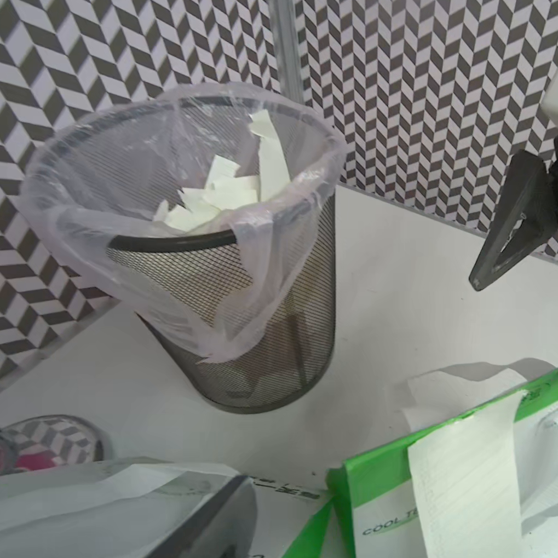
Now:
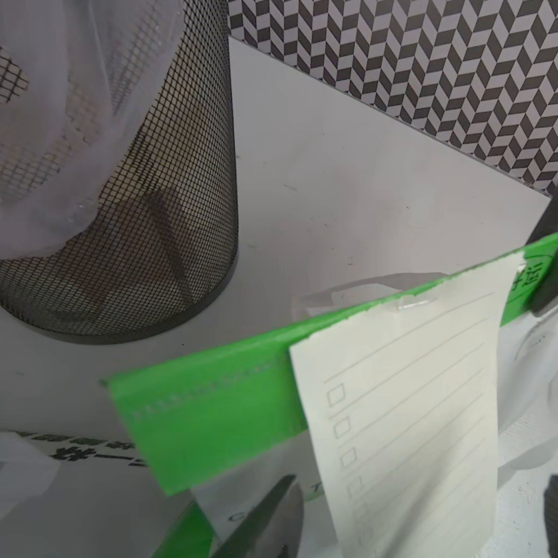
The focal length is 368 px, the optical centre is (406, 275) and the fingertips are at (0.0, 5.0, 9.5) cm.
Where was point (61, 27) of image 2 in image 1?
[268, 253]
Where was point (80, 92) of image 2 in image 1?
[268, 278]
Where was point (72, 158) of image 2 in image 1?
[261, 310]
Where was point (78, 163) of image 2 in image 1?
[263, 312]
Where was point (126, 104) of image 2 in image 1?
[287, 279]
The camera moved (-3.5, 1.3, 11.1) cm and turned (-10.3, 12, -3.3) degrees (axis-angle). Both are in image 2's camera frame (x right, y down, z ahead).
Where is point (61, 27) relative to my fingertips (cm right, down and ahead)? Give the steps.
In image 1: (268, 253)
Lens distortion: small
Without the rotation = (268, 253) rotated by (10.3, -12, 3.3) degrees = (168, 167)
Parallax in y = 167 - 27 = 140 px
Pixels from centre = 167 - 275 = -108 px
Depth = (focal length · move down - pixels from centre · move ahead) / parallax = (368 · 1.3 - (-108) · 11.1) / 140 = (478.4 - (-1198.8)) / 140 = 1677.2 / 140 = 12.0 cm
Right of the camera ≈ -11.3 cm
Down from the camera ≈ -7.6 cm
Offset = (right, down, depth) - fingertips = (-11.3, -7.6, 12.0) - (0.0, 5.0, 9.5) = (-11.3, -12.6, 2.5) cm
Would closing now pinch that exact spot? no
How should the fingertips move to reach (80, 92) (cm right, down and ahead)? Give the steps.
In image 1: (268, 278)
Lens distortion: small, but non-square pixels can throw off triangulation
Estimated depth ≈ 14.5 cm
Right of the camera ≈ -13.0 cm
Down from the camera ≈ -6.8 cm
Offset = (right, down, depth) - fingertips = (-13.0, -6.8, 14.5) - (0.0, 5.0, 9.5) = (-13.0, -11.8, 5.0) cm
Would closing now pinch that exact spot? no
